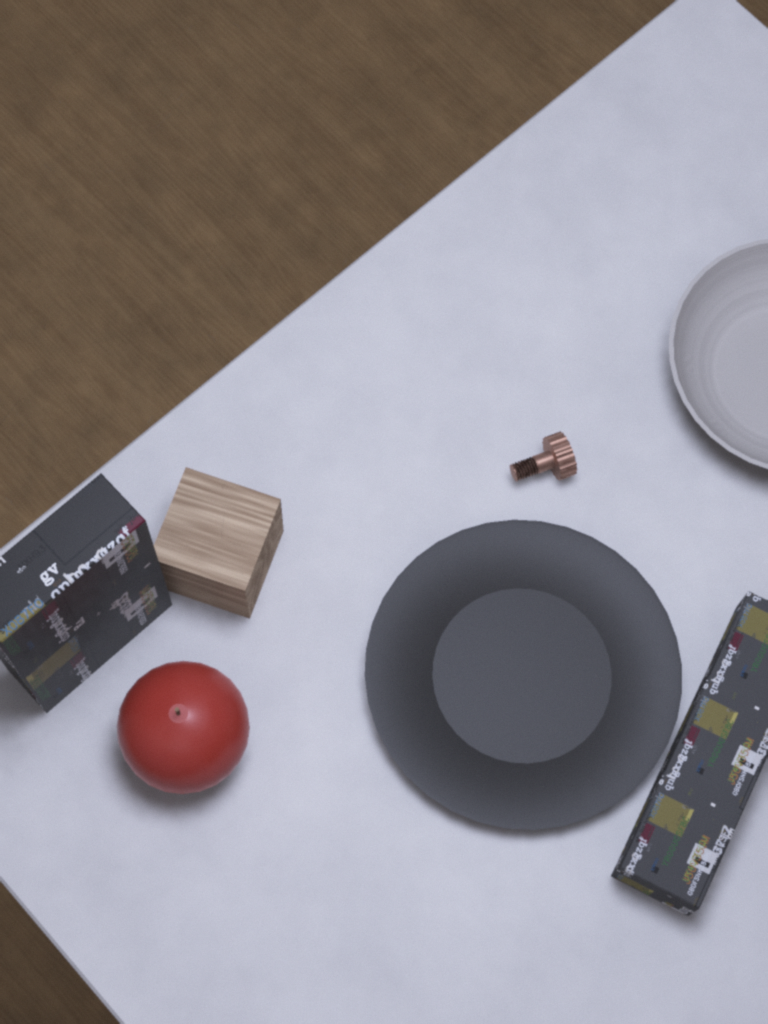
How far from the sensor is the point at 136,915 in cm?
104.8

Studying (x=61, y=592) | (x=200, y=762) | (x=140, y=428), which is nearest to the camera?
(x=61, y=592)

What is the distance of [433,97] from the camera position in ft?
6.998

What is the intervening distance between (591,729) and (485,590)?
0.349 feet

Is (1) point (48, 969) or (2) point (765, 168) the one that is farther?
(1) point (48, 969)

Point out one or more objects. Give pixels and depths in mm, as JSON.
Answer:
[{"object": "cube", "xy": [218, 541], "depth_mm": 1060}, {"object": "plate", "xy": [523, 674], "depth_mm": 1096}]

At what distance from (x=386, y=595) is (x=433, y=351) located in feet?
0.564

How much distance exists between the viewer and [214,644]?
1102 mm

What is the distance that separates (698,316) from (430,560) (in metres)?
0.238

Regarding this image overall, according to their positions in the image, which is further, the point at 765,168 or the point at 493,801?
the point at 765,168

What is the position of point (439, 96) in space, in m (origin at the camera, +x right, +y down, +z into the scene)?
(0.065, -0.489, 2.134)

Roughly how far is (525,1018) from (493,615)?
23.8 cm

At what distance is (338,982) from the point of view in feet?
3.408

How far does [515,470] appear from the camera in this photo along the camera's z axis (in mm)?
1122

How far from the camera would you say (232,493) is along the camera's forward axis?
1.070 metres

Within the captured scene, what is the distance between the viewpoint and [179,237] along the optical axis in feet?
6.776

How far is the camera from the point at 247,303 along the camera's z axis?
204.0cm

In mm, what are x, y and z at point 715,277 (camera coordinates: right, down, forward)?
(212, -150, 1160)
